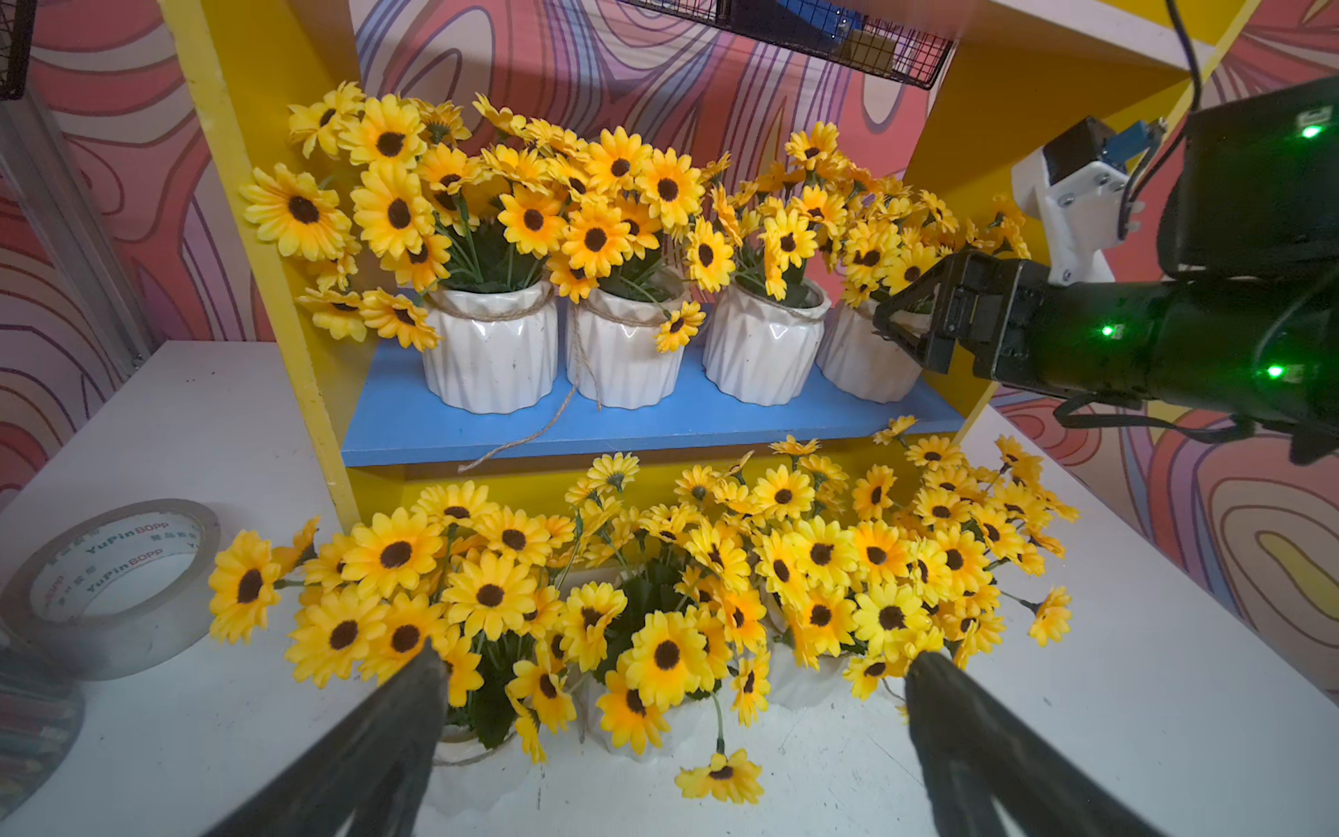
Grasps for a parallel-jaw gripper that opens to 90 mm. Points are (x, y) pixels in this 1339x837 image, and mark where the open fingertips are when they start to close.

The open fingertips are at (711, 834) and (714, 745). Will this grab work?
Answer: Yes

